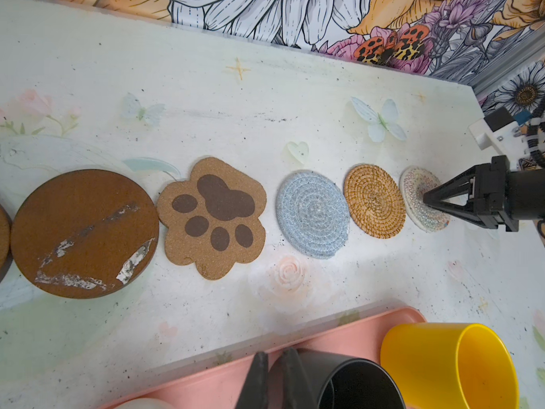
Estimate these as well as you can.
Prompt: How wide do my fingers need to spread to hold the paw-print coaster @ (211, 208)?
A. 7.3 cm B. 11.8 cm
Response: B. 11.8 cm

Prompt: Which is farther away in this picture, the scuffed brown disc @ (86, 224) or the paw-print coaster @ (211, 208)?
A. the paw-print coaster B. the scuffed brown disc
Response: A. the paw-print coaster

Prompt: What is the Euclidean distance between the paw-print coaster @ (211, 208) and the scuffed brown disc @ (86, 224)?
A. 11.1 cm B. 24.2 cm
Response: A. 11.1 cm

